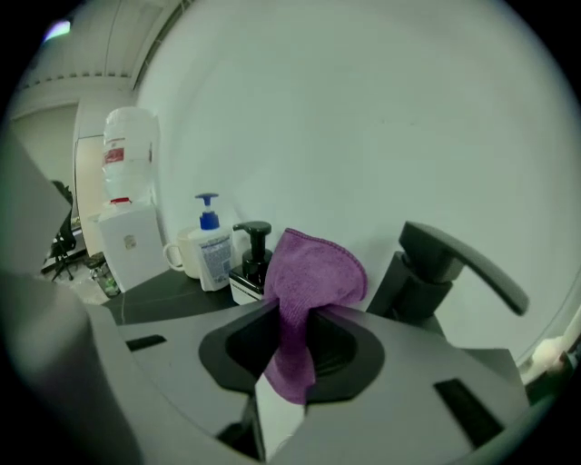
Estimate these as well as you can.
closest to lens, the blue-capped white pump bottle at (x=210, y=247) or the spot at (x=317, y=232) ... The spot at (x=317, y=232).
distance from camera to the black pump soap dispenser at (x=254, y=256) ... 18 cm.
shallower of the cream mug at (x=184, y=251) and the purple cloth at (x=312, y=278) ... The purple cloth.
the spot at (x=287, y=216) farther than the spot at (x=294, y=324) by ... 11 cm.
